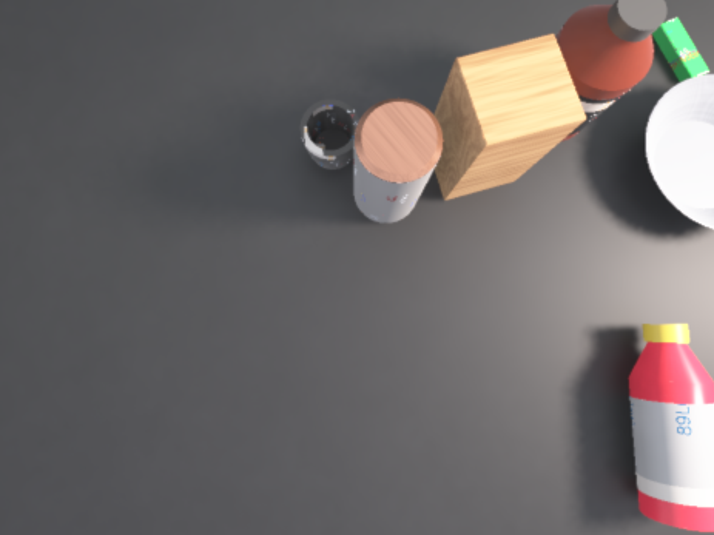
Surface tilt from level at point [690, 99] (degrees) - 54°
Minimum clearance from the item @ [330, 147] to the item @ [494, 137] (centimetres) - 5.6 centimeters
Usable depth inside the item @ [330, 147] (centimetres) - 4.2 centimeters
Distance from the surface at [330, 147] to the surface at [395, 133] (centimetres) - 14.1 centimeters
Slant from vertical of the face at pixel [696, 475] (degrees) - 80°
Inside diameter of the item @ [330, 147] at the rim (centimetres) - 3.7 centimeters
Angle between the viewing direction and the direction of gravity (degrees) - 6°
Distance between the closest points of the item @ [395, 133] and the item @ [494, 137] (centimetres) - 2.0 centimeters
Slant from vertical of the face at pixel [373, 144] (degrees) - 90°
